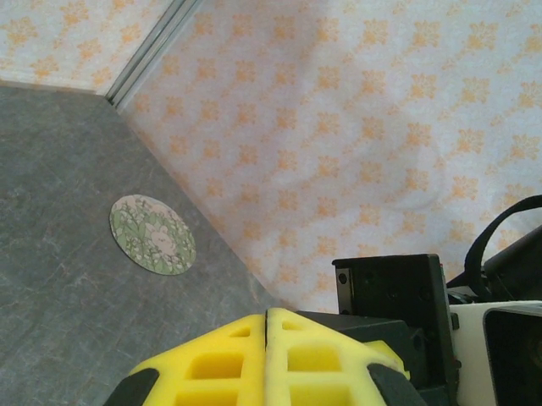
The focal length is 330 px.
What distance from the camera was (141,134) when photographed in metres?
0.867

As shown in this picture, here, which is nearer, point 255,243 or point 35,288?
point 35,288

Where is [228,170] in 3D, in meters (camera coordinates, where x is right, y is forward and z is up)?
(-0.095, 0.818, 0.082)

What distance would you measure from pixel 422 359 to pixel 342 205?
638 mm

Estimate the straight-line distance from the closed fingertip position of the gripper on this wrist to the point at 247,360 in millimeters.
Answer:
28

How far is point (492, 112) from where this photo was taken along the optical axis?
2.060ft

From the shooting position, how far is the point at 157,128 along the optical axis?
0.849 meters

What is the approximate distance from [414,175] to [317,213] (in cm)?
22.5

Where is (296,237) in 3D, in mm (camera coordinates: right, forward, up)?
(72, 805, -81)

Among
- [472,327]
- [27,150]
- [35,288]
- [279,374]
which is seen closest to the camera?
[279,374]

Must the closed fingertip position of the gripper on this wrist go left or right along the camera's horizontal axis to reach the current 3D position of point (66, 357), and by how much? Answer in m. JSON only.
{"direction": "left", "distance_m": 0.233}

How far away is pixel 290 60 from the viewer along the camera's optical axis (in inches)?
28.16

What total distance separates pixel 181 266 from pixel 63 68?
47.1 centimetres

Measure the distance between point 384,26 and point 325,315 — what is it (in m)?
0.669

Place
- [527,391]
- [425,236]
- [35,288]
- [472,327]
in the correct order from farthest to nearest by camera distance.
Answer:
[425,236]
[35,288]
[472,327]
[527,391]

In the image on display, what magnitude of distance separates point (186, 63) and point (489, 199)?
72.4 centimetres

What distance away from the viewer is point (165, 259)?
0.595 metres

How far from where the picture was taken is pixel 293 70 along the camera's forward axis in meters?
0.719

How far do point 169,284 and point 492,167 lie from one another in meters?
0.650

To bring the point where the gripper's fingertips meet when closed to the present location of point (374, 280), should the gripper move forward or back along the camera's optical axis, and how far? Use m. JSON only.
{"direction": "forward", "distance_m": 0.069}

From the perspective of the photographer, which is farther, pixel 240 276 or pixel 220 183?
pixel 220 183

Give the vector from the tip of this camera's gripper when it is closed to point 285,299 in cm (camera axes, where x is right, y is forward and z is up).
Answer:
(4.7, 75.8, -20.9)

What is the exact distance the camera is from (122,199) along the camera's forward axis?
61.2 cm

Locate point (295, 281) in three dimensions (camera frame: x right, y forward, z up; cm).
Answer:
(7.3, 83.2, -19.3)

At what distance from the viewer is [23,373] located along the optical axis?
0.344 metres

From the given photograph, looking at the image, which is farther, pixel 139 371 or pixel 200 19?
pixel 200 19

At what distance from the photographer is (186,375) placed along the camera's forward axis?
6.2 cm
